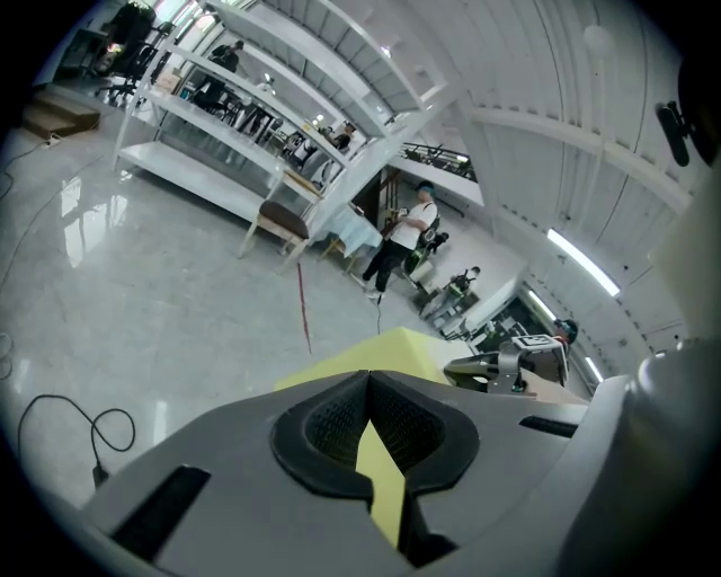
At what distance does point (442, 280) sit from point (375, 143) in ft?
12.128

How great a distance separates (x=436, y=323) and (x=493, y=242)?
257.9 cm

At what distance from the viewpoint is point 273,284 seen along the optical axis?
1180 millimetres

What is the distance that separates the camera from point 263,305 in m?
0.985

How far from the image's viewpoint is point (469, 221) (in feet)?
13.925

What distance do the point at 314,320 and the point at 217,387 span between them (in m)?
0.793

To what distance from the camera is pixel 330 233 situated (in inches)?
77.96

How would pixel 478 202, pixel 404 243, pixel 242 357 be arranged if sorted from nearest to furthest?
1. pixel 242 357
2. pixel 404 243
3. pixel 478 202

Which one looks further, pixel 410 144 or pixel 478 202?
pixel 410 144

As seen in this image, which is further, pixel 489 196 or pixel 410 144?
pixel 410 144

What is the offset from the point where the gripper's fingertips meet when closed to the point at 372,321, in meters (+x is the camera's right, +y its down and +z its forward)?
(0.069, 0.345, 1.815)

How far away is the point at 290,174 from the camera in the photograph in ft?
3.639

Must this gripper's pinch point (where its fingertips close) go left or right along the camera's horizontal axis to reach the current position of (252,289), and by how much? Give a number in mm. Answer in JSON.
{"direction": "left", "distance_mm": 749}

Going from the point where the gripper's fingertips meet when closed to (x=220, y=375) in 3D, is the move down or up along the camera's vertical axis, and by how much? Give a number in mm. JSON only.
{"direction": "down", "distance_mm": 324}

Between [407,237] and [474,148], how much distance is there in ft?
5.953

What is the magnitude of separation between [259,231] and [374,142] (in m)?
1.478

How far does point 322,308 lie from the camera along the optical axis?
143.8 centimetres

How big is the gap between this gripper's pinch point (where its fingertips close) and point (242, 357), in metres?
0.872

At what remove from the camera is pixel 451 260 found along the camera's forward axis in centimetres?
432.2

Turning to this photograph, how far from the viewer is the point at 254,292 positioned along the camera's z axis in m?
0.996

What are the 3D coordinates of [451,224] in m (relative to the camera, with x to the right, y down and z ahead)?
(2.510, -1.829, 4.555)

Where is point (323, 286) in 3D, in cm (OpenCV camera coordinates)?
(-41.9, -0.2, 168.5)

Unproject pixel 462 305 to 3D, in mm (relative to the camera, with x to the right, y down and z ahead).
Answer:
(2339, 461, 3799)

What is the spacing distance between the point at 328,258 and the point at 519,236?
149.98 inches

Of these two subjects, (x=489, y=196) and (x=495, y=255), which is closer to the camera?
(x=489, y=196)

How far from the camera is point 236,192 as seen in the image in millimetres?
1326

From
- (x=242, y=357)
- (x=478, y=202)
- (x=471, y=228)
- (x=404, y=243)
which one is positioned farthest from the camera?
(x=471, y=228)
